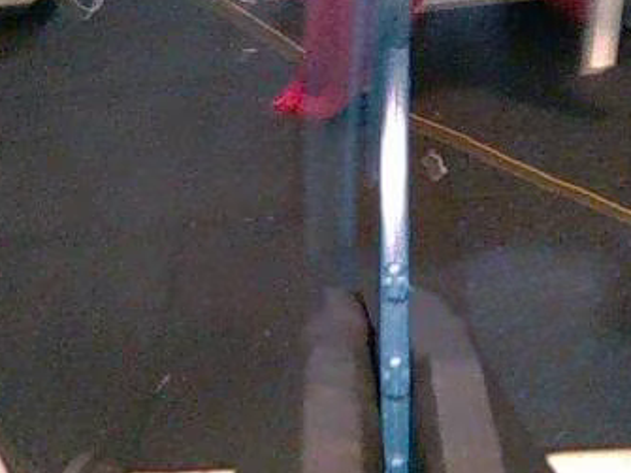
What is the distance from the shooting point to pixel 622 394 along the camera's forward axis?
943 millimetres

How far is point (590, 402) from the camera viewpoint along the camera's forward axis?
3.096 feet

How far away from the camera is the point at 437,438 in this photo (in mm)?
70

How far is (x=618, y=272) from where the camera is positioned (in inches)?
42.03

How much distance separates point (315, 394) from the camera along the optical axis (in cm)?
7.4

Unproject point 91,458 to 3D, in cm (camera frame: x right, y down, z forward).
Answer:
(-25.3, 25.1, 87.9)

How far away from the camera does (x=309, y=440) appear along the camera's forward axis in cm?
6.9

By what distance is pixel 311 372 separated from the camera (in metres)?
0.08

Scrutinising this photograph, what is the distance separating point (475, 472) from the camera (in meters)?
0.07
